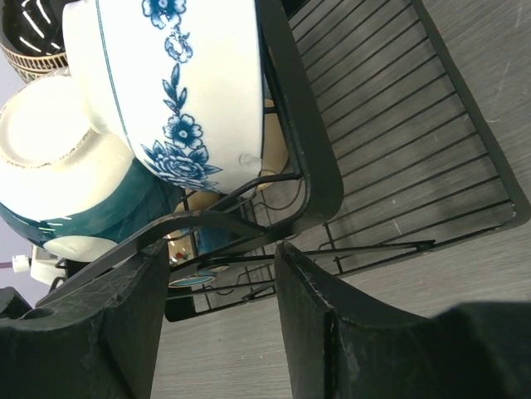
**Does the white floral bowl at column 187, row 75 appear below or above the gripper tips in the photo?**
Above.

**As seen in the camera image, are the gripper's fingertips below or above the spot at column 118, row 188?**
Below.

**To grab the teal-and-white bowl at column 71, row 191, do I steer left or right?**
Left.

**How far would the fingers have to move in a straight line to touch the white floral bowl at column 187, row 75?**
2.9 in.

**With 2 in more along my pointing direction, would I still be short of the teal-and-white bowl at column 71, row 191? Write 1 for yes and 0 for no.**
0

